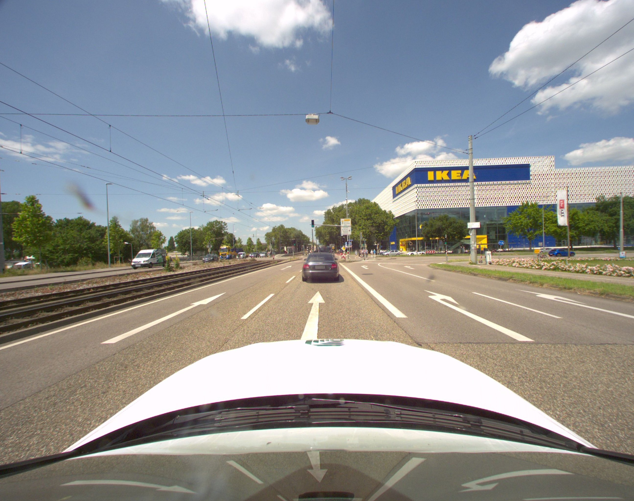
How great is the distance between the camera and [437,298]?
7.22m

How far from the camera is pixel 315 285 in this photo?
10351 mm

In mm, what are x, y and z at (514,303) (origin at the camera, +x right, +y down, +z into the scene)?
(5251, 1457, 6472)

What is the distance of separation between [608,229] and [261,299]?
99.0 metres

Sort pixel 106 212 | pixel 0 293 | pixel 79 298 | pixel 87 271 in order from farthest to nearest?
pixel 106 212
pixel 87 271
pixel 0 293
pixel 79 298

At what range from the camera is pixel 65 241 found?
2237 inches

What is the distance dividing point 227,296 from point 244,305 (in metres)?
1.82

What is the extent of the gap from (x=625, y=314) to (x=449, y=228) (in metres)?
69.8

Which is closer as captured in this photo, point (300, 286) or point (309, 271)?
point (300, 286)

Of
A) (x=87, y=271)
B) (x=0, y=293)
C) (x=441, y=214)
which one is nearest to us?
(x=0, y=293)

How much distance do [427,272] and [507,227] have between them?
2801 inches

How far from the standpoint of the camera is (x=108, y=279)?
14752 millimetres

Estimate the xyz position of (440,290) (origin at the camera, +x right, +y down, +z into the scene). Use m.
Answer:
(4.29, 1.48, 8.51)

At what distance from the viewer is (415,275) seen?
13.7 m

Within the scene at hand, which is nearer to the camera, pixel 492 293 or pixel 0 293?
pixel 492 293

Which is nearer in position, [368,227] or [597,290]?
[597,290]

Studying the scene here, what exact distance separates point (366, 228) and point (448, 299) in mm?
68851

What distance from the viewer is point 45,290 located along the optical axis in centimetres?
1100

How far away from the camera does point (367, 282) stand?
10.8 m

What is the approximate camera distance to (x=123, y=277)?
53.5ft

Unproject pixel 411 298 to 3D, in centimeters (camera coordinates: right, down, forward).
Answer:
(277, 149, 728)

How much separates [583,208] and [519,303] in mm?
98307

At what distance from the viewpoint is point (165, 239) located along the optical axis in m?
49.0
